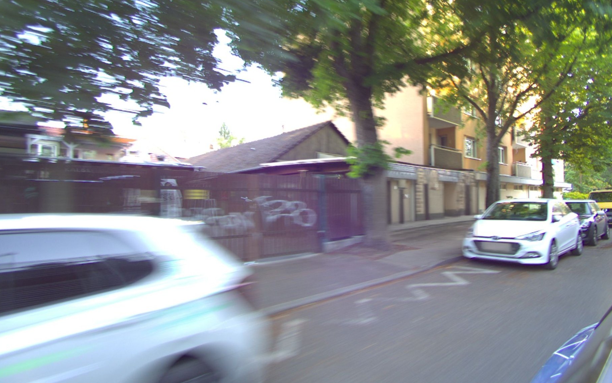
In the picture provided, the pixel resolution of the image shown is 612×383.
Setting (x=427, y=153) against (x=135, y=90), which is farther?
(x=427, y=153)

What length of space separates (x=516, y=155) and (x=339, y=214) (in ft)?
91.6

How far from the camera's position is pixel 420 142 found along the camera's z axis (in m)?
18.2

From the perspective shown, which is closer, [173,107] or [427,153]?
[173,107]

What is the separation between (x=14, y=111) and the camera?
18.3ft

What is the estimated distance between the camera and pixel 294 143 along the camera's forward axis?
15.7 metres

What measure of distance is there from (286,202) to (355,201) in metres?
2.58

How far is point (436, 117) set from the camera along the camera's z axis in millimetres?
18754

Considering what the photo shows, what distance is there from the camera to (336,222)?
9234 mm

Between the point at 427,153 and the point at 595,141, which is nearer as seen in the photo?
the point at 427,153

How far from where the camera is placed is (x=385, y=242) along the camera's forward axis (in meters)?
8.93

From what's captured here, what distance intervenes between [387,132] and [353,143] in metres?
10.5

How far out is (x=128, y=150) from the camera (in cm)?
3048

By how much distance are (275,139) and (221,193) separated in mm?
12692

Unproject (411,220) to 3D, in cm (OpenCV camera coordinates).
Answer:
(370, 96, 1174)

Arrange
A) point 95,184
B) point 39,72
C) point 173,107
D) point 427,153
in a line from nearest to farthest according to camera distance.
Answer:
point 39,72, point 95,184, point 173,107, point 427,153

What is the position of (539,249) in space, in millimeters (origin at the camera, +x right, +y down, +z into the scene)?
(4727, 1135, 6891)

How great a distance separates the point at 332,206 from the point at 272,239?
6.94 ft

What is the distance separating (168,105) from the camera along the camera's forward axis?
6.78m

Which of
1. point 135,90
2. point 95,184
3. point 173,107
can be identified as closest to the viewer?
point 135,90

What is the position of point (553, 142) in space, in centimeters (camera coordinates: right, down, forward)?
(1496, -286, 2046)

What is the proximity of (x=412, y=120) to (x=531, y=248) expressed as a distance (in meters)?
12.7

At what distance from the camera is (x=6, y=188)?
184 inches
